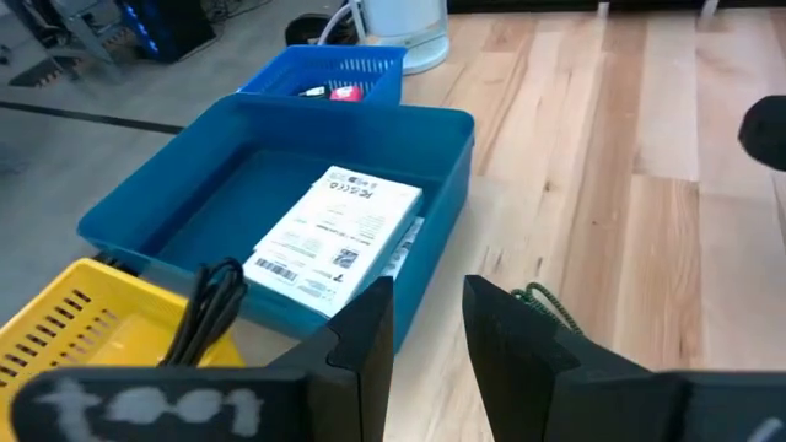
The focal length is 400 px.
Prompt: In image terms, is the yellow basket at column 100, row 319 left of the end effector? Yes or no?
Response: yes

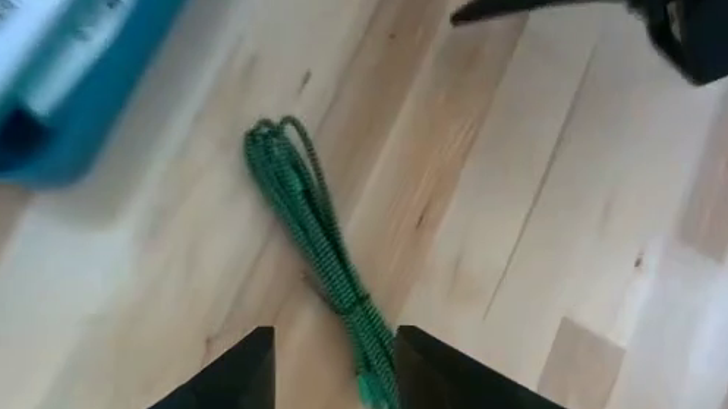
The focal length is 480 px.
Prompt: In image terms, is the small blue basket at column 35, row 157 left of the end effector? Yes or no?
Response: yes

